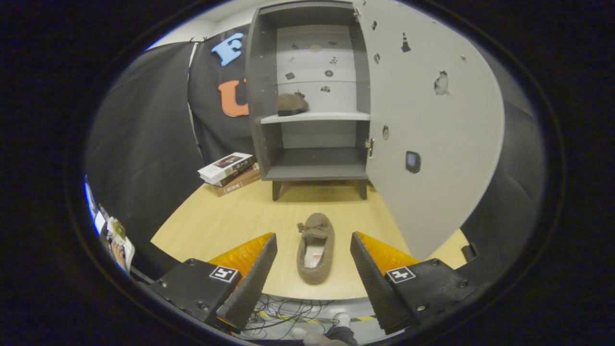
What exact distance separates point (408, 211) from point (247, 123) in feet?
2.99

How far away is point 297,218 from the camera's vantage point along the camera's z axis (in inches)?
19.22

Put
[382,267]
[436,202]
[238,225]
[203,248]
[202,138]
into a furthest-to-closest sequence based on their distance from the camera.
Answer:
[202,138], [238,225], [203,248], [436,202], [382,267]

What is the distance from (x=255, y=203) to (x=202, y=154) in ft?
2.47

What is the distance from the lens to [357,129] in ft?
2.07

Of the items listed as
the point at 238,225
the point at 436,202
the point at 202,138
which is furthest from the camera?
the point at 202,138

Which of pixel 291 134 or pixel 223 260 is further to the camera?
pixel 291 134

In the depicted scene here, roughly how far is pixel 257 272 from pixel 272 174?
17.92 inches

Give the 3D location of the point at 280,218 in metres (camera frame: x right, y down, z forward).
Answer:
(-0.105, 0.169, 0.486)

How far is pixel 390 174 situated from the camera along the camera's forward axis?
307 millimetres

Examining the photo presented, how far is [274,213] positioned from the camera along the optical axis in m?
0.52

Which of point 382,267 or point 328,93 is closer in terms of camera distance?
point 382,267

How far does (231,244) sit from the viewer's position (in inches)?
14.34

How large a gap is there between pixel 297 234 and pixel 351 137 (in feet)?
1.72

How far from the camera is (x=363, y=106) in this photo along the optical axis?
0.49 meters

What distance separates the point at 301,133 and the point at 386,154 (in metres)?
0.46

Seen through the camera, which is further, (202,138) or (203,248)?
(202,138)

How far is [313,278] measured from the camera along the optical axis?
0.805ft

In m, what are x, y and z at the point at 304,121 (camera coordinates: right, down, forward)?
(-0.032, -0.270, 0.658)

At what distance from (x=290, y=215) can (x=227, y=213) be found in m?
0.25

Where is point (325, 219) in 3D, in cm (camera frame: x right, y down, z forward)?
(3.5, 14.0, 40.0)

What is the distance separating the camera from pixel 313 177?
49.4 centimetres

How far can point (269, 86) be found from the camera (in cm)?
48.2
